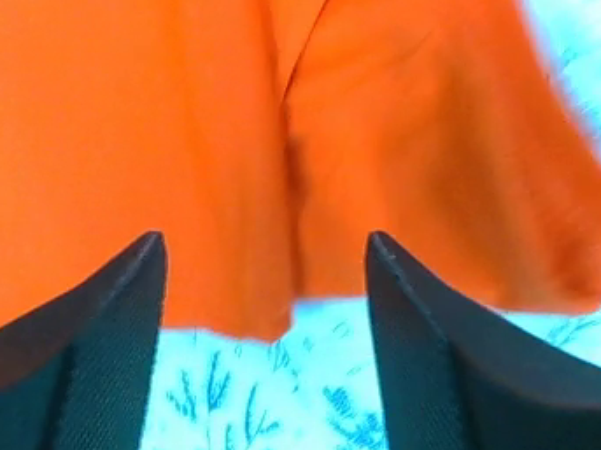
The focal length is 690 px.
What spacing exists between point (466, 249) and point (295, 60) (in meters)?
0.082

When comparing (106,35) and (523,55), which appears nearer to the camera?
(523,55)

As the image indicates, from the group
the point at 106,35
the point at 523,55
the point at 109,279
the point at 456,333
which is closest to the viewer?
the point at 456,333

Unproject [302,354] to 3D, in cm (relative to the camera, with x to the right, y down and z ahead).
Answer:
(0.0, 4.7, 25.9)

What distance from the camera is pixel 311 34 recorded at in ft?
0.729

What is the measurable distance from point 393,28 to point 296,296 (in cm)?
9.7

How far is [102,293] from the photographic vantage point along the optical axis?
0.350 feet

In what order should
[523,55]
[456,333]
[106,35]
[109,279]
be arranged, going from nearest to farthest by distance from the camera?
[456,333] → [109,279] → [523,55] → [106,35]

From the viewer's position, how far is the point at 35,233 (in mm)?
251

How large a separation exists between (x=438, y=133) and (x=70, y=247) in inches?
5.40

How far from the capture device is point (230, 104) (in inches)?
8.77

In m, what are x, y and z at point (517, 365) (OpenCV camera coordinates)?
(0.025, 0.016, 0.081)

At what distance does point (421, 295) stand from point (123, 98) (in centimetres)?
16.0

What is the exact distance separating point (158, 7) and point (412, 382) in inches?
6.67

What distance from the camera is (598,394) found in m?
0.068

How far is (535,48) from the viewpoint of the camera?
8.19 inches

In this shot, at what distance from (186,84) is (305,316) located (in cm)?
9.4

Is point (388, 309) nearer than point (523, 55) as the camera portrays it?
Yes

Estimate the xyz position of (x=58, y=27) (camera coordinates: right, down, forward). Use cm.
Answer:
(-8.5, -6.9, 23.2)

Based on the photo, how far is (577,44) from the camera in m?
0.206

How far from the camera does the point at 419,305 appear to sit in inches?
4.06

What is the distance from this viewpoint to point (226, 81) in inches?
8.72

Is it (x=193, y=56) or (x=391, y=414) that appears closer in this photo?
(x=391, y=414)
